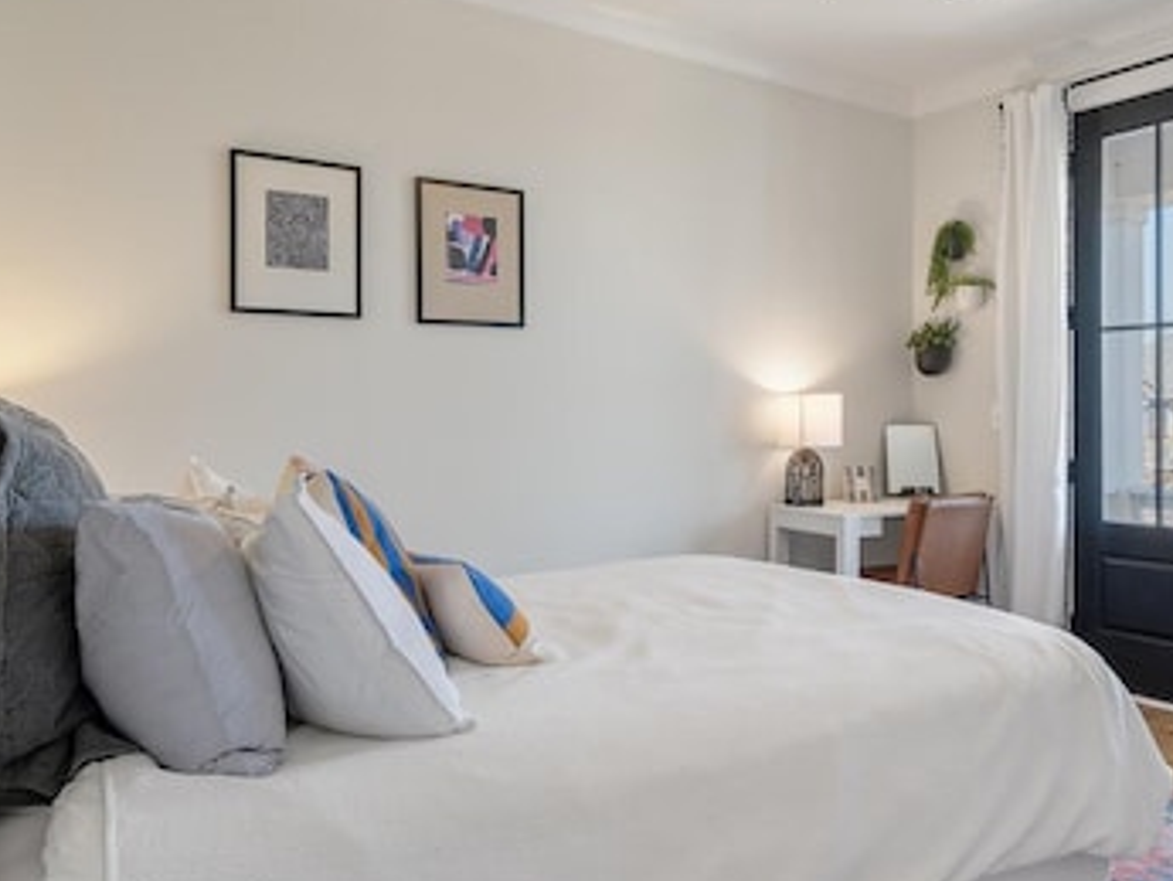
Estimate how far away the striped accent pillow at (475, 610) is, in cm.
186.4
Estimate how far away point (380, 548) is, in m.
1.83
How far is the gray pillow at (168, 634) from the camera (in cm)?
127.4
